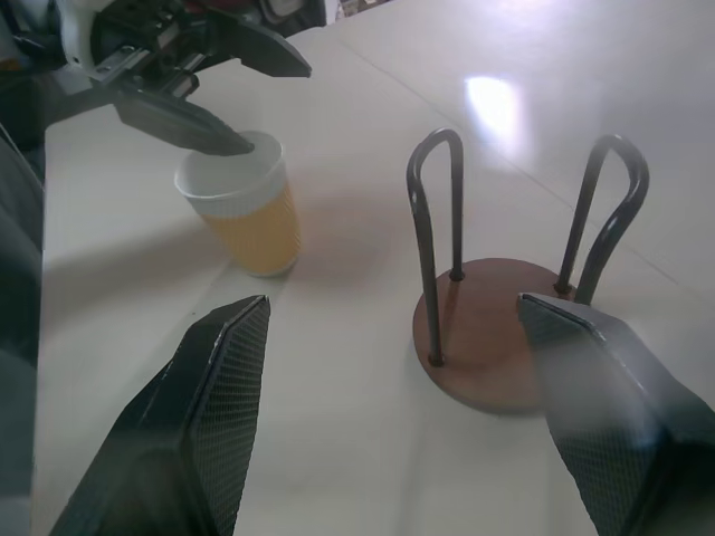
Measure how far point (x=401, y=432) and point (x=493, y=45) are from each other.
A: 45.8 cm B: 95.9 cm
A

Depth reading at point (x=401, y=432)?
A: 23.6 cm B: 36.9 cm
A

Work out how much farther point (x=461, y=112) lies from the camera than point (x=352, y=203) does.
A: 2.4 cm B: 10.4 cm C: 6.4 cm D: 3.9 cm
C

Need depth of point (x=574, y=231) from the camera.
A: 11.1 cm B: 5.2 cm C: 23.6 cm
C

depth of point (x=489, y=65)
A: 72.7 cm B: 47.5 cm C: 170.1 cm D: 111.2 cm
B

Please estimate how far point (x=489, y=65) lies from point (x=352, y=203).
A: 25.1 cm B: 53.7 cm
A

